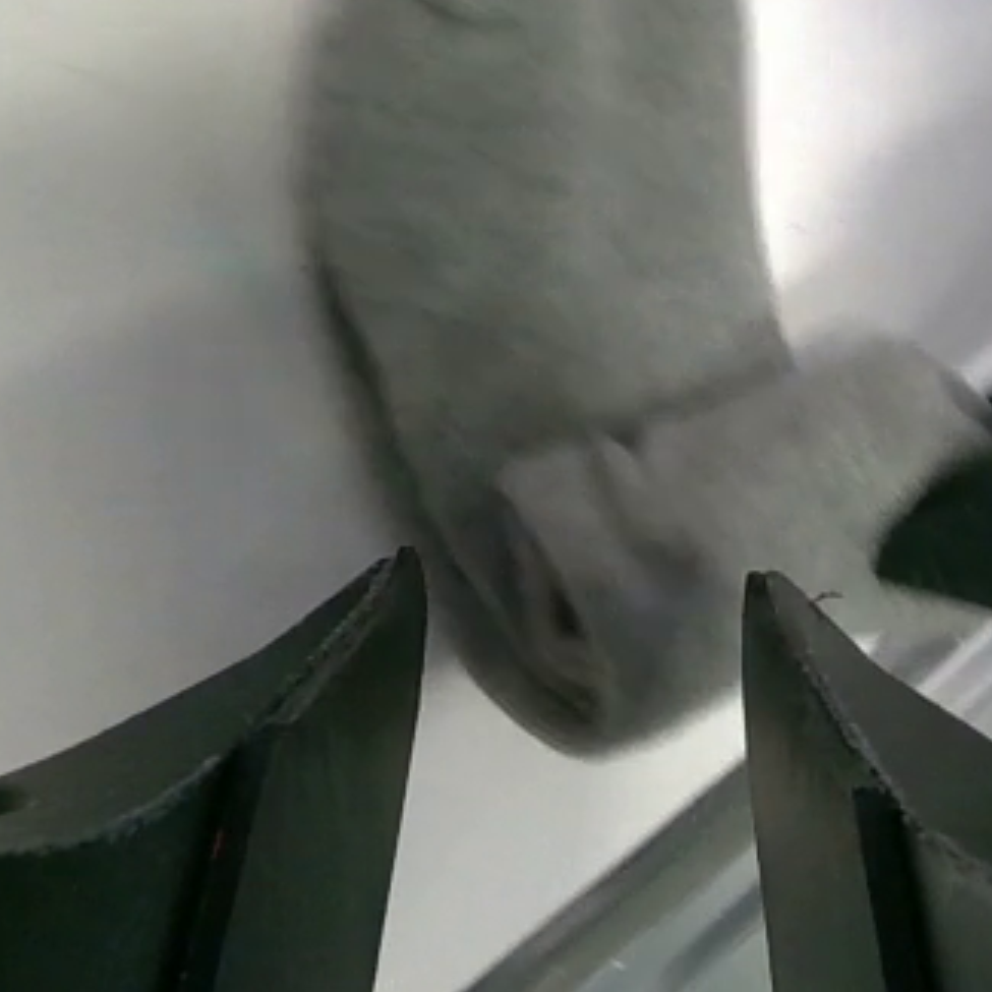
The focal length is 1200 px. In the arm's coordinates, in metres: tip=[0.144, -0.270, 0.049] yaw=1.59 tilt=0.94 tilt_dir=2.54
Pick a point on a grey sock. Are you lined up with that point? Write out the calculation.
Grey sock: pixel (529, 93)
Spot straight below the gripper: (460, 545)
Gap right in the image ≈ 0.015 m
Gap up in the image ≈ 0.065 m
Image right, in the arm's axes = (cos(yaw), sin(yaw)) = (cos(1.59), sin(1.59)) = (-0.019, 1.000)
Image up, in the arm's axes = (-sin(yaw), cos(yaw)) = (-1.000, -0.019)
Move = gap right × image right + gap up × image up = 0.015 × (-0.019, 1.000) + 0.065 × (-1.000, -0.019) = (-0.065, 0.014) m
Target = tip + move = (0.144, -0.270) + (-0.065, 0.014) = (0.079, -0.256) m
Distance to move = √((-0.065)² + 0.014²) = 0.066 m
Lined up (within 0.02 m)? 0.066 ≥ 0.02, so no
